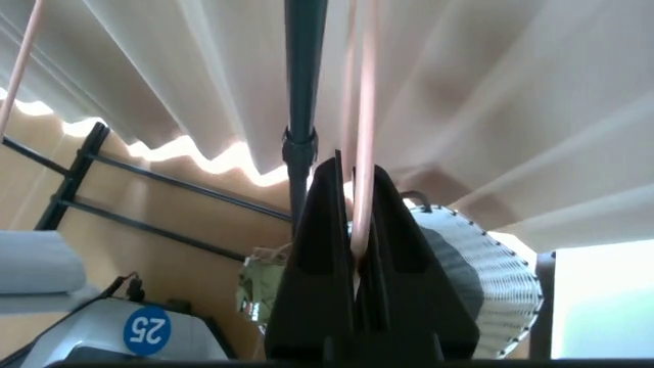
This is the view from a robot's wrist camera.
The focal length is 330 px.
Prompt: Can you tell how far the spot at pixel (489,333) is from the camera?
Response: 67.5 cm

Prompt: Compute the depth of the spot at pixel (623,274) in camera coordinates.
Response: 78.4 cm

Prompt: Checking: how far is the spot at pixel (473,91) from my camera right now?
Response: 52.7 cm

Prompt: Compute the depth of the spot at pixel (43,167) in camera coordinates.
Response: 100.0 cm

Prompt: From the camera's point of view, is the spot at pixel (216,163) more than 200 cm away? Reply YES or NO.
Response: NO

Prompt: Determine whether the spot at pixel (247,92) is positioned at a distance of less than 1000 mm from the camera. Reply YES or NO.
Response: YES

